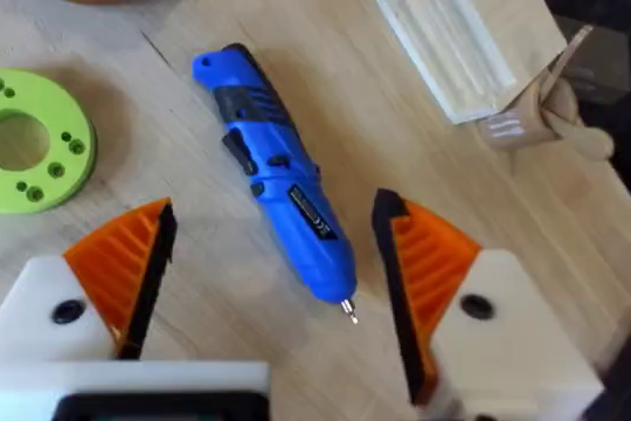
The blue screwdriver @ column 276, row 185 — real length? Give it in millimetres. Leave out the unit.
203
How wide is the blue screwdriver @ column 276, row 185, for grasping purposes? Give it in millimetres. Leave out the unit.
51
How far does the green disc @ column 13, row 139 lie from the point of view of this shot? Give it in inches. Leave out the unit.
10.7
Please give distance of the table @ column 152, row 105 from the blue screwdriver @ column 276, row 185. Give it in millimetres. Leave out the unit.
107
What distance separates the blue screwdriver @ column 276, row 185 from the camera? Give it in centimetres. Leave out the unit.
30.0
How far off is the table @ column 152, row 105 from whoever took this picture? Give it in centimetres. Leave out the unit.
30.9
